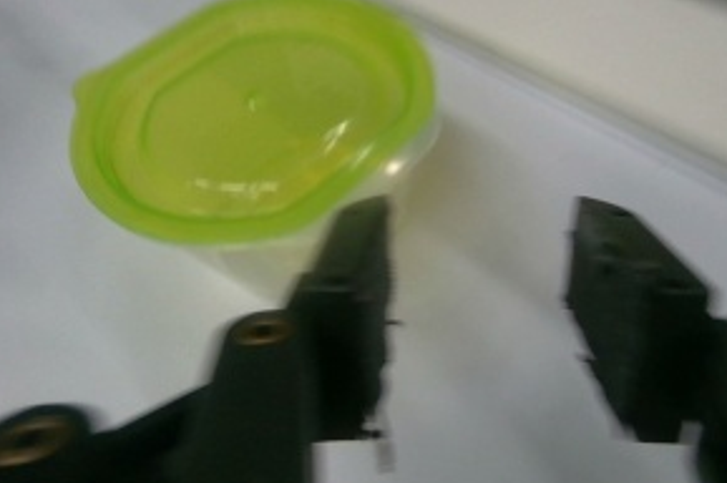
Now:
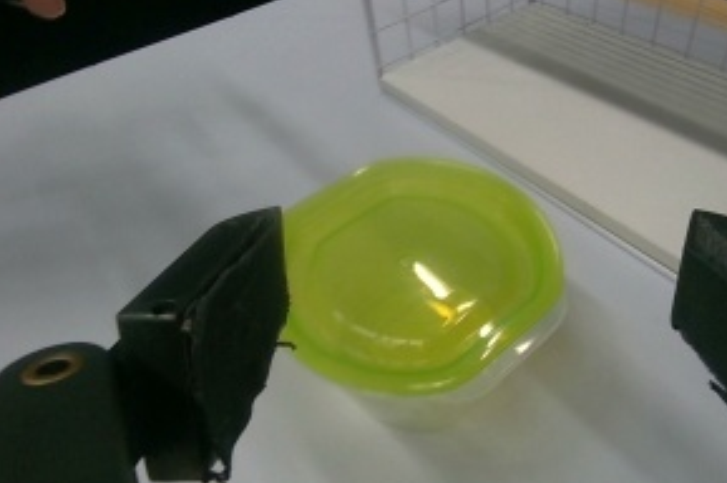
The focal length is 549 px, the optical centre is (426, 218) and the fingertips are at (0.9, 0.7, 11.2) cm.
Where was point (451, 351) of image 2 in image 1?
[305, 191]
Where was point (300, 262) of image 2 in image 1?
[131, 119]
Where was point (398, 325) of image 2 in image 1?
[248, 172]
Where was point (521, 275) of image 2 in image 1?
[390, 97]
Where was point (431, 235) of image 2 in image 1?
[286, 72]
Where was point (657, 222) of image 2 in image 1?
[581, 62]
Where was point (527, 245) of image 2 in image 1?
[395, 66]
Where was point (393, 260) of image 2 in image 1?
[242, 104]
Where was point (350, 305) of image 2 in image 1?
[192, 158]
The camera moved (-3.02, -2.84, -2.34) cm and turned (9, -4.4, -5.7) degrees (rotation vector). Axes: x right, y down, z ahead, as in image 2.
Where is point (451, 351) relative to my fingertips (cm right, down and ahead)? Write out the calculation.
In image 1: (305, 191)
Lens distortion: small
Without the rotation = (305, 191) rotated by (-9, 4.4, 5.7) degrees = (347, 267)
Parallax in x = 347 - 451 = -104 px
Pixels from centre = 347 - 426 = -79 px
Depth = (focal length * move right - pixels from centre * move ahead) / parallax = (549 * (-3.02) - (-79) * (-2.34)) / (-104) = (-1657.98 - 184.86) / (-104) = -1842.84 / (-104) = 17.7 cm
Right of the camera = (x - centre x) * depth / focal length = (451 - 426) * 17.7 / 549 = 0.8 cm
Down from the camera = (y - centre y) * depth / focal length = (351 - 218) * 17.7 / 549 = 4.3 cm
Offset = (right, down, depth) - fingertips = (0.8, 4.3, 17.7) - (0.9, 0.7, 11.2) = (-0.1, 3.6, 6.5) cm
Would closing now pinch that exact spot? no
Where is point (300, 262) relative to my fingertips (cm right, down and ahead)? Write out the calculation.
In image 1: (131, 119)
Lens distortion: small
Without the rotation = (131, 119) rotated by (-9, 4.4, 5.7) degrees = (195, 183)
Parallax in x = 195 - 300 = -105 px
Pixels from centre = 195 - 426 = -231 px
Depth = (focal length * move right - pixels from centre * move ahead) / parallax = (549 * (-3.02) - (-231) * (-2.34)) / (-105) = (-1657.98 - 540.54) / (-105) = -2198.52 / (-105) = 20.9 cm
Right of the camera = (x - centre x) * depth / focal length = (300 - 426) * 20.9 / 549 = -4.8 cm
Down from the camera = (y - centre y) * depth / focal length = (262 - 218) * 20.9 / 549 = 1.7 cm
Offset = (right, down, depth) - fingertips = (-4.8, 1.7, 20.9) - (0.9, 0.7, 11.2) = (-5.7, 1.0, 9.7) cm
Would closing now pinch that exact spot? no
